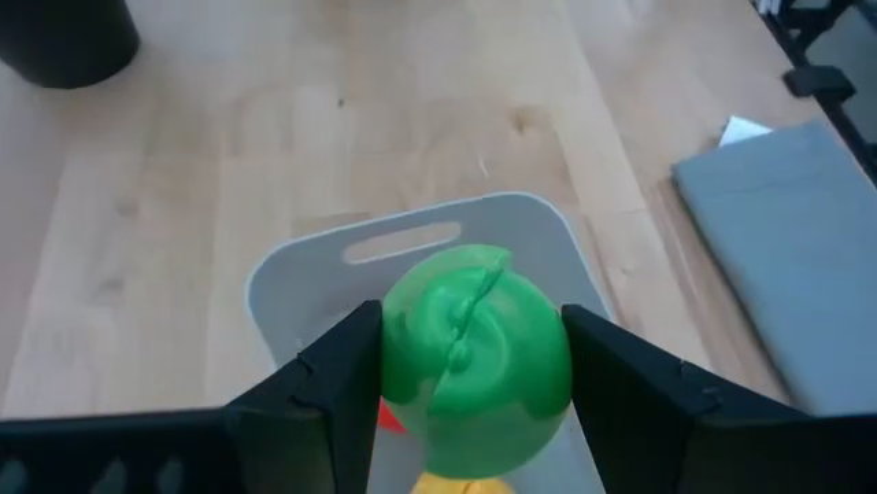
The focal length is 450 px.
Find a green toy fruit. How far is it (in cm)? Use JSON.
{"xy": [476, 384], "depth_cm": 8.1}
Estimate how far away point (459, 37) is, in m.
0.35
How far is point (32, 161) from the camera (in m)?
0.28
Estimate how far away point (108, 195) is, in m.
0.27
